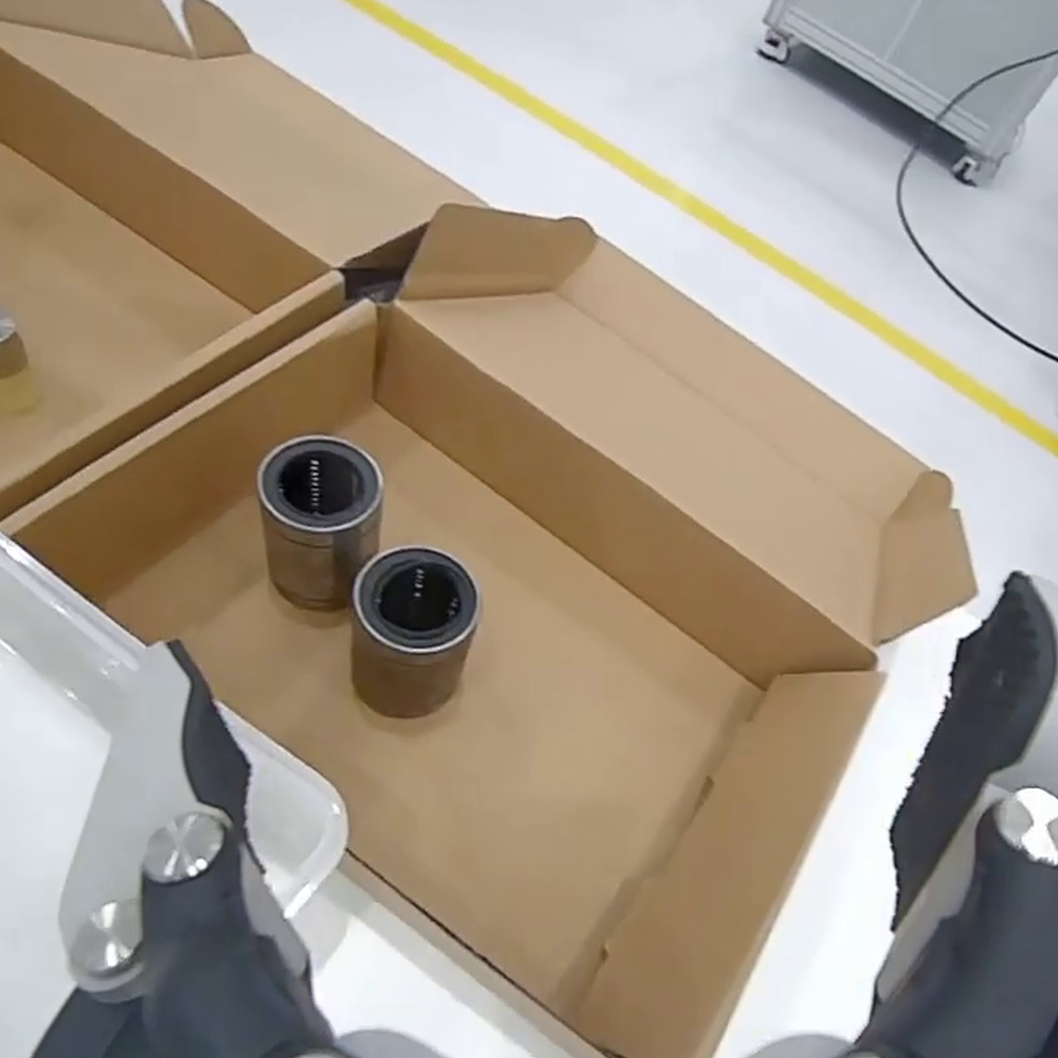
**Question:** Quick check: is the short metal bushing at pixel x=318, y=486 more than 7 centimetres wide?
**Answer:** nope

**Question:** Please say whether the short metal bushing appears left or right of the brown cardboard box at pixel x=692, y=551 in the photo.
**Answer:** left

